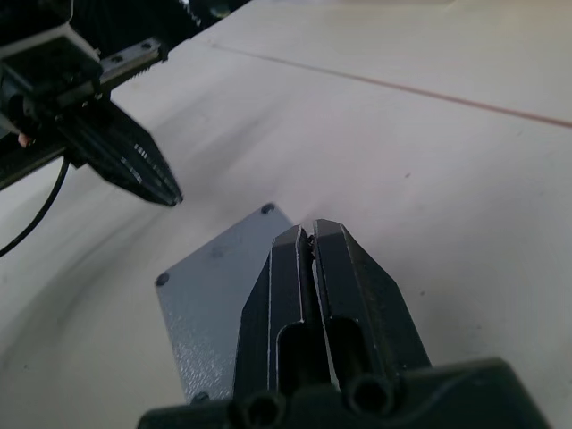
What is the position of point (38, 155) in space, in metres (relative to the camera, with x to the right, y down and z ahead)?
(-0.125, -0.029, 0.175)

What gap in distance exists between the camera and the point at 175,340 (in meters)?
0.127

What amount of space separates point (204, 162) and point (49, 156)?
130 mm

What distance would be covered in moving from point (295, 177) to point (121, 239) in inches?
5.35

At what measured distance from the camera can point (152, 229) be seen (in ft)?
0.848

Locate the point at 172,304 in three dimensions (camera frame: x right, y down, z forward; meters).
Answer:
(-0.046, 0.038, 0.142)

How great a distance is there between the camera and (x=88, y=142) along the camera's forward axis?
178mm

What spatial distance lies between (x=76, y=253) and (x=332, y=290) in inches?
9.99

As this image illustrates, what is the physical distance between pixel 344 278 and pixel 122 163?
0.143 m

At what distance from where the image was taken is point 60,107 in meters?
0.170

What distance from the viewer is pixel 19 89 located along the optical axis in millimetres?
156

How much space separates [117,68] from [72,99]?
0.094 feet

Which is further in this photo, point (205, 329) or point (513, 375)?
point (205, 329)

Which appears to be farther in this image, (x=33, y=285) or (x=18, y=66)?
(x=33, y=285)

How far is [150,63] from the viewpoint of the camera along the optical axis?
0.199m

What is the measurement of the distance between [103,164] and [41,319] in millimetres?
122

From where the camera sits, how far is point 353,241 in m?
0.082

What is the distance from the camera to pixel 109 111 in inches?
7.27

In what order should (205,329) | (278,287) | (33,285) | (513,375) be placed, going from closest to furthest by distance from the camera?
(513,375), (278,287), (205,329), (33,285)

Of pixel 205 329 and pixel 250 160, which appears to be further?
pixel 250 160

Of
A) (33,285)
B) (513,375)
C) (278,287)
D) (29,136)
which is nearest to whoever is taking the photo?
(513,375)

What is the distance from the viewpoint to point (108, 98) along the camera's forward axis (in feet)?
0.614

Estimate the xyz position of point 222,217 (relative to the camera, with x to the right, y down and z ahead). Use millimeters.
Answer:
(-45, 4, 247)
